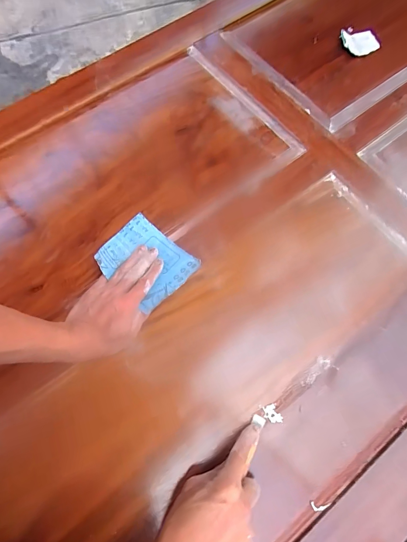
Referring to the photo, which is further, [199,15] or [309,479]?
[199,15]

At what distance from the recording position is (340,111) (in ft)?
2.03

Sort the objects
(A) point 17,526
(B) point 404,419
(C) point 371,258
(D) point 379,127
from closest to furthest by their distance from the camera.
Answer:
(A) point 17,526 < (B) point 404,419 < (C) point 371,258 < (D) point 379,127

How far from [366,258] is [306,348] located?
0.18 metres

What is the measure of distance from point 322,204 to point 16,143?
0.56 m

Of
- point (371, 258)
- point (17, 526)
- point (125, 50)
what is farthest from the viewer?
point (125, 50)

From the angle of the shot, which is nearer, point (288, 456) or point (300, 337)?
point (288, 456)

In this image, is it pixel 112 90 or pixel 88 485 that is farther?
pixel 112 90

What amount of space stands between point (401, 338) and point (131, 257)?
41.3 centimetres

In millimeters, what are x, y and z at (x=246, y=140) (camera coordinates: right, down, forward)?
(78, -238, 594)

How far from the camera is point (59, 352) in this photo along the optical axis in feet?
1.25

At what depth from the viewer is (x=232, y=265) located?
0.51 meters

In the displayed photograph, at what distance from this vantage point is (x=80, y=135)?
2.017 feet

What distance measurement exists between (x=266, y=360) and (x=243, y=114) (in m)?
0.45

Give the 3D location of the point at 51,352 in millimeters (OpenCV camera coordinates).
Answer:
(-173, 94, 373)

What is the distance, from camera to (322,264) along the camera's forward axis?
506 mm

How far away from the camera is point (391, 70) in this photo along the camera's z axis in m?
0.66

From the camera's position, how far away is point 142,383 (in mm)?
450

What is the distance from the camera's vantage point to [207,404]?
43.5cm

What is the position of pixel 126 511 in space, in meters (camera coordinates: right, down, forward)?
(-0.087, 0.274, 0.372)

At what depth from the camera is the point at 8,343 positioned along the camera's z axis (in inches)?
12.54

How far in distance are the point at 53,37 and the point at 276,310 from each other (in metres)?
1.45

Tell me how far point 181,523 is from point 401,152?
0.66 m
